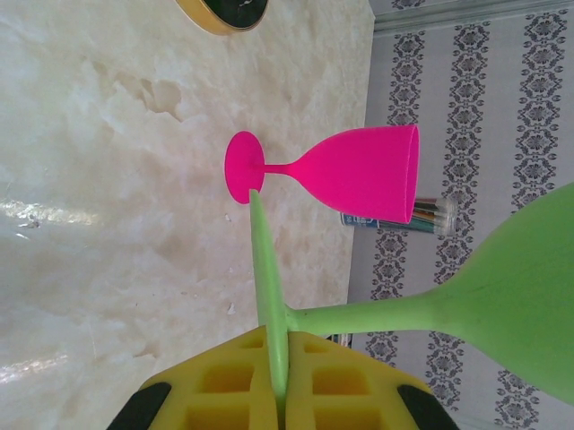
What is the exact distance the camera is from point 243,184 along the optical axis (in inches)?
14.37

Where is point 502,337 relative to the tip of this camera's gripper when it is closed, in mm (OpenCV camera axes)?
(64, 0, 8)

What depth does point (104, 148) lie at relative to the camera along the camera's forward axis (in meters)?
0.222

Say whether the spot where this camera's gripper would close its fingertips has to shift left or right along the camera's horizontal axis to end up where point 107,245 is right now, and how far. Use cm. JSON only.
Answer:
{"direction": "left", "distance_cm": 11.4}

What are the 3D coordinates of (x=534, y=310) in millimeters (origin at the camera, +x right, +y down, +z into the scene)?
(70, 25, 96)

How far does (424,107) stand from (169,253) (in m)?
0.734

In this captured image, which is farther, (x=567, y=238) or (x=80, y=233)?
(x=80, y=233)

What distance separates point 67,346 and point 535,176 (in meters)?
0.825

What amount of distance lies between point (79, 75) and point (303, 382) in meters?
0.217

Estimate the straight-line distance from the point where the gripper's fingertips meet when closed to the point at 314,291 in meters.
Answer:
0.502

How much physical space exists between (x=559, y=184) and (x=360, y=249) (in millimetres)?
416

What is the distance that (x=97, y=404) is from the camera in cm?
23.1

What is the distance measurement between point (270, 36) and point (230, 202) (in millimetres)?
197

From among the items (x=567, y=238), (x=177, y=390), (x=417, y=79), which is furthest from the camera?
(x=417, y=79)

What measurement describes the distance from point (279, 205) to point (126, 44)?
25.9cm

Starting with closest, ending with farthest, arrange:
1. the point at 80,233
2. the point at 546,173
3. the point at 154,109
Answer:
the point at 80,233 → the point at 154,109 → the point at 546,173

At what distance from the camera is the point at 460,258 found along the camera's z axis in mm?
749

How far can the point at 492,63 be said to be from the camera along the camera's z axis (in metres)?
0.755

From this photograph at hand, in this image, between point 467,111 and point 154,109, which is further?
point 467,111

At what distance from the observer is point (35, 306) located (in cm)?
19.1

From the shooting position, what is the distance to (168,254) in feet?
0.917

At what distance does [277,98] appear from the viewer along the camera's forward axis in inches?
16.57

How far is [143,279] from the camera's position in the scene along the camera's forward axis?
258 mm

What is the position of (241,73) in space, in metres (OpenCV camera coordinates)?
(-0.039, -0.144, 0.351)

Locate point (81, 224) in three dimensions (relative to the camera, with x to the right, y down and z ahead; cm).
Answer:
(-12.1, 0.4, 21.2)

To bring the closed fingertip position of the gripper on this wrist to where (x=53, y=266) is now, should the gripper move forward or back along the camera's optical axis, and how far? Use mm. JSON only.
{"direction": "forward", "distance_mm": 105}
